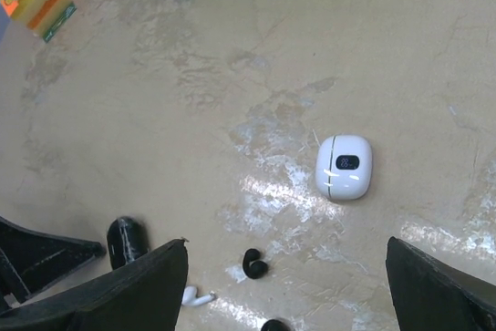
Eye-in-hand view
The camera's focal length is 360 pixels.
Jaw opening for the white charging case?
Answer: About 4.4 cm
What is the depth value of the black earbud near x=256, y=270?
Answer: About 30.5 cm
What's the camera's distance to the white charging case?
Answer: About 28.5 cm
